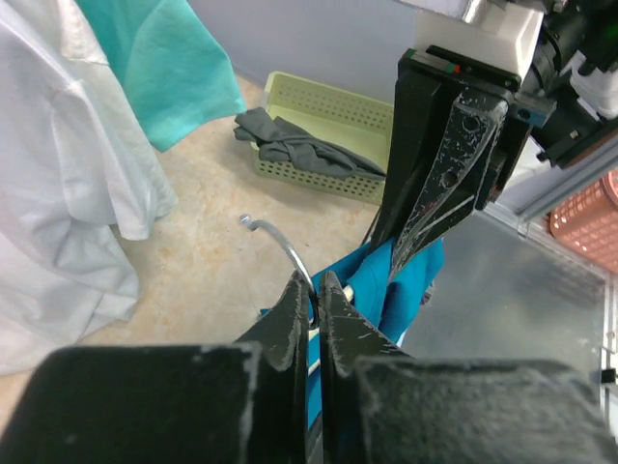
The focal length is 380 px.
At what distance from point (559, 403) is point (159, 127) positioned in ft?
1.483

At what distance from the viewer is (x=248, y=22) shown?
0.780m

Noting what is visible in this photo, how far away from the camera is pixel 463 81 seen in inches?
7.06

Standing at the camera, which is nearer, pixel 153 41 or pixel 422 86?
pixel 422 86

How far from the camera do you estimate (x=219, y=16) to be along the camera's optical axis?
80.0 centimetres

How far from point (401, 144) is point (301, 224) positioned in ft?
1.625

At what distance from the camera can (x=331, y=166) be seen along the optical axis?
64.7 cm

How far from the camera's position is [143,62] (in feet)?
1.156

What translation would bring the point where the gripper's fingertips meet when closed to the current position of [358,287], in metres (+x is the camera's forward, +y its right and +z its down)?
(0.071, 0.025, 0.013)

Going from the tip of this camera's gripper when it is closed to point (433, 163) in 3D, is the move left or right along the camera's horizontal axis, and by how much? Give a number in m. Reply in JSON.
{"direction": "right", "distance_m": 0.064}

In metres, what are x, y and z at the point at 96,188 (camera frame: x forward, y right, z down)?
(0.329, -0.192, -0.038)

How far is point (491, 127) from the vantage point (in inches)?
6.80

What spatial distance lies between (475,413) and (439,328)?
2.253 feet

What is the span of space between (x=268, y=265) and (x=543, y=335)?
53.7 centimetres

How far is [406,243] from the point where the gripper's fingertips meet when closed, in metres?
0.095

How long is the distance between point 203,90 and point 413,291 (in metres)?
0.302

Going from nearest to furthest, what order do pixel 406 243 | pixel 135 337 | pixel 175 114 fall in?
pixel 406 243 < pixel 175 114 < pixel 135 337

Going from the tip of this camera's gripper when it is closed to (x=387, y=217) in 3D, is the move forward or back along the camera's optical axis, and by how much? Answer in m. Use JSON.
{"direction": "forward", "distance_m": 0.079}

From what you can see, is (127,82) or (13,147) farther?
(127,82)

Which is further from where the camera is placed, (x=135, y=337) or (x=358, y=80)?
(x=358, y=80)

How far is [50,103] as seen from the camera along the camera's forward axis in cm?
25.8

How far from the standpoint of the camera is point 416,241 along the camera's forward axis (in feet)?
0.765

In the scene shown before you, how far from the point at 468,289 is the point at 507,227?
202 mm

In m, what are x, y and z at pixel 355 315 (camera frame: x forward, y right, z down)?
(0.099, 0.011, 0.022)

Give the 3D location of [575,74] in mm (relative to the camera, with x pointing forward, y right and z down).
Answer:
(377, 264, -159)

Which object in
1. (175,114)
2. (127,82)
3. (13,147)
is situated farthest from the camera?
(175,114)

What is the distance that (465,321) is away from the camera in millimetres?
685
